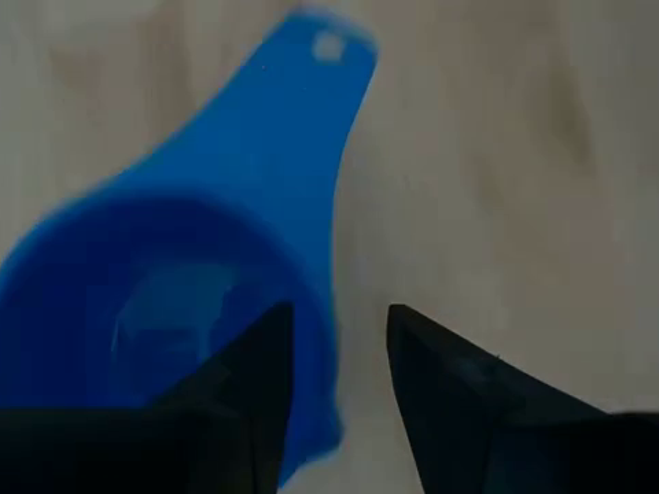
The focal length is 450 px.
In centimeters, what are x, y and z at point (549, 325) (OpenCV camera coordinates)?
(7.6, 2.7, 15.7)

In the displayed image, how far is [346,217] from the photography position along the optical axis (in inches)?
6.07

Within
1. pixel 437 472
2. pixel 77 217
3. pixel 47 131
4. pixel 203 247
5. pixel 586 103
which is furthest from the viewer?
pixel 586 103

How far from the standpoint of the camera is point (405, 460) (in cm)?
14.6

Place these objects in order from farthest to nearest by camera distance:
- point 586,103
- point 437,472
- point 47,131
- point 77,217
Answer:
point 586,103 > point 47,131 > point 77,217 > point 437,472

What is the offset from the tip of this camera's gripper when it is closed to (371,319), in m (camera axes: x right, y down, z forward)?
(0.009, 0.004, 0.041)

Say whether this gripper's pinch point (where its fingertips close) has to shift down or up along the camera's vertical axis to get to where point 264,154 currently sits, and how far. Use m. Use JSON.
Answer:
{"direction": "up", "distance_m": 0.043}

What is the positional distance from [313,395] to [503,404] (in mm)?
52

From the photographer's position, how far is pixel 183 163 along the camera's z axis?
0.343ft

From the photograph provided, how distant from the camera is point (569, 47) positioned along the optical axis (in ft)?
0.562

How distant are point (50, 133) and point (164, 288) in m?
0.069

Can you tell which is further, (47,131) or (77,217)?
(47,131)

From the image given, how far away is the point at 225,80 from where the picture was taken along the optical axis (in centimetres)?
15.6

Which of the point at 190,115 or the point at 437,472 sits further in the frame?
the point at 190,115

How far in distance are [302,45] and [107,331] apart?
100mm

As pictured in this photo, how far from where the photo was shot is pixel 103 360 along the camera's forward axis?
0.128m

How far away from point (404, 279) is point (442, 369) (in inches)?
3.08

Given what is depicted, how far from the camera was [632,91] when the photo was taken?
0.172 metres

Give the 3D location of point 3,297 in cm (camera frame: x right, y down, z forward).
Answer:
(-7.4, 1.1, 9.6)

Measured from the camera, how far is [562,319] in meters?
0.157

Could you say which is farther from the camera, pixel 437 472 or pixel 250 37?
pixel 250 37

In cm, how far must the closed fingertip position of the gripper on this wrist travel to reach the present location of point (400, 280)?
4.8

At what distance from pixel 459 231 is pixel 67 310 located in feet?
0.410

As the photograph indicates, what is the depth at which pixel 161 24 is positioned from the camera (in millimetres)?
156

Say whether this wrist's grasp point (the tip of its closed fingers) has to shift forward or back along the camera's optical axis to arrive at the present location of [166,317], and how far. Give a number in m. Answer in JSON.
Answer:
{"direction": "forward", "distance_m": 0.026}

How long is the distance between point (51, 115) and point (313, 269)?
113 mm

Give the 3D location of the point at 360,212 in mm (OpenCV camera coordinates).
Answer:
(11, -12, 155)
